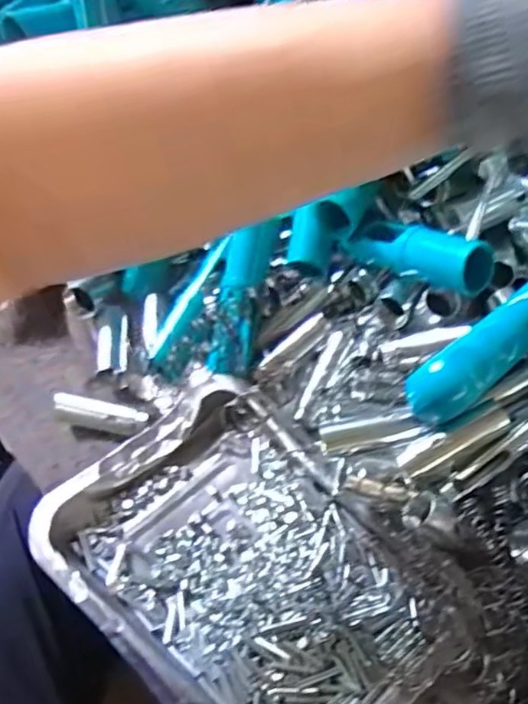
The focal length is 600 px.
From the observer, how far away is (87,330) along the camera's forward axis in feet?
1.741

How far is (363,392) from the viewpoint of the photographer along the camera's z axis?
40.5 cm

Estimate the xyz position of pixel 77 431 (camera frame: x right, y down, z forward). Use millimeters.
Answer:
(-137, 70, 483)

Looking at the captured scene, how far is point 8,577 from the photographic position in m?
0.578

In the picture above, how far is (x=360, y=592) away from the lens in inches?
13.79

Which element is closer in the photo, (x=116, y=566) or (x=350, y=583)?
(x=350, y=583)

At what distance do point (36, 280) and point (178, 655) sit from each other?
0.222m

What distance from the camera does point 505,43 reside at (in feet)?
0.605

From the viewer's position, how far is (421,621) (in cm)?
32.6

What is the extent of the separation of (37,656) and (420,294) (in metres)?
0.483

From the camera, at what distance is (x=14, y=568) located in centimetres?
58.3

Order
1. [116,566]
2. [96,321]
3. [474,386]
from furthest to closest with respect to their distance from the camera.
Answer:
[96,321] → [116,566] → [474,386]

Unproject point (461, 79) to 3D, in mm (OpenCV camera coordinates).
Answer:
(59, -73, 192)

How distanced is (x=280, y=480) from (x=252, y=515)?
3.2 cm

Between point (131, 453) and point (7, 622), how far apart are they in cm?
27.4

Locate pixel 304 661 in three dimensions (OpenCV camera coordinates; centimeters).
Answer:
(2.2, 18.9, 32.9)

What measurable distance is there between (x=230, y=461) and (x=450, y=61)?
0.300m

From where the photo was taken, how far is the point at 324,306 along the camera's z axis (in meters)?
0.484

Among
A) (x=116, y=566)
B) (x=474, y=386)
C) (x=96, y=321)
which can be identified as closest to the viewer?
(x=474, y=386)

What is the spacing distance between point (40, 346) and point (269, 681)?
0.342 metres

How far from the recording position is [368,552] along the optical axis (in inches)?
14.43
